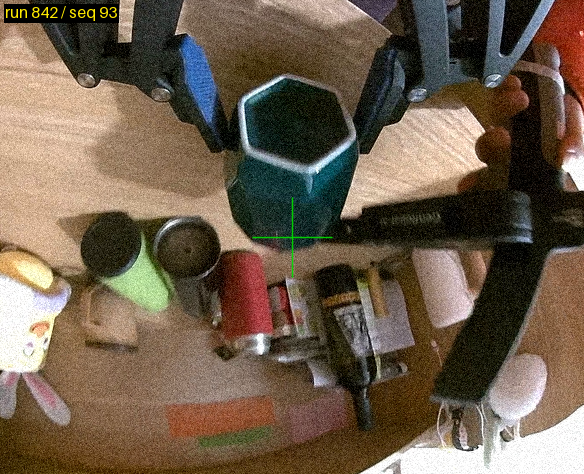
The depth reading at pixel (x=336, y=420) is 50.9cm.
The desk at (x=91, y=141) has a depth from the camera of 13.8cm.
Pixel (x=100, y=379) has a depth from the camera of 32.0cm.
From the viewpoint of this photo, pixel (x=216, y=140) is 9.9cm away.
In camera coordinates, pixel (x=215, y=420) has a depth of 39.5cm.
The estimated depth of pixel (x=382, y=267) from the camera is 53.2cm.
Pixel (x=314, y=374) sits 41.9cm from the camera.
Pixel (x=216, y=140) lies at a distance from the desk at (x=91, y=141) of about 11.9cm.
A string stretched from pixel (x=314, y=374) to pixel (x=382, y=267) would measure 25.4cm.
